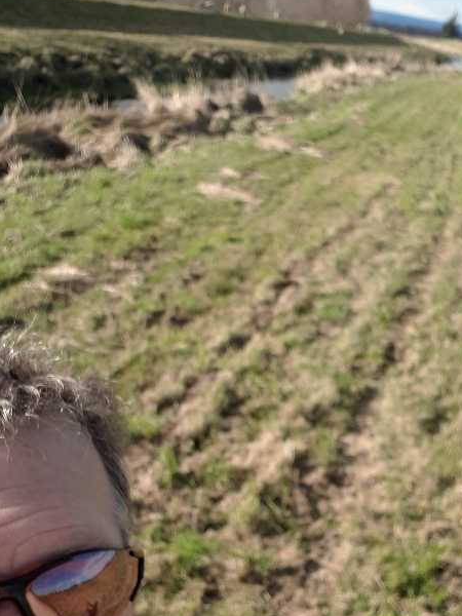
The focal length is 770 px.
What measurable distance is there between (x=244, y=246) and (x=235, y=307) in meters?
1.70

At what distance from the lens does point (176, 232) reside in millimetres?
8728

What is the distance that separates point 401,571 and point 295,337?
2868mm

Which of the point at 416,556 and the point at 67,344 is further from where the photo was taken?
the point at 67,344

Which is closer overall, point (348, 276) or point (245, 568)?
point (245, 568)

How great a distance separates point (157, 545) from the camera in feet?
12.7

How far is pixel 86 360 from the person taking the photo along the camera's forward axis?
18.2 feet

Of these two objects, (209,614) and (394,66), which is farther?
(394,66)

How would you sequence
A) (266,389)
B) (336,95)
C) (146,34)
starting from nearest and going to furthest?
(266,389) < (336,95) < (146,34)

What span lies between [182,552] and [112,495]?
7.68 ft

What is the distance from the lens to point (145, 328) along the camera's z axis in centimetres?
631

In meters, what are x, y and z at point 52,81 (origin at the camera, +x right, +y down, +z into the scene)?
(-4.89, -6.11, 22.12)

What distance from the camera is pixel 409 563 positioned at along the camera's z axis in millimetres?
3857

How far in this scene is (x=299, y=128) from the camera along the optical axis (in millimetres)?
16272

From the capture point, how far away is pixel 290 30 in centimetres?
4819

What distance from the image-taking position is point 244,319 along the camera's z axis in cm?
670

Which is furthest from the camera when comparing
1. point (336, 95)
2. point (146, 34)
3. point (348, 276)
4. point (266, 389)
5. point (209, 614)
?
point (146, 34)

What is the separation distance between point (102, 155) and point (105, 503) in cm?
1056

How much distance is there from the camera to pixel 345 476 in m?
4.62

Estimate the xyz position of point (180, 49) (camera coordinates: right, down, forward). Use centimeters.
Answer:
(-185, -913, 2924)

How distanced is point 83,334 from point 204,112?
33.5 feet

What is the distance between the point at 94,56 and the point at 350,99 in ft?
26.3

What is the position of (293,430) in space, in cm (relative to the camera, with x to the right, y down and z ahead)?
(41, 81, 503)
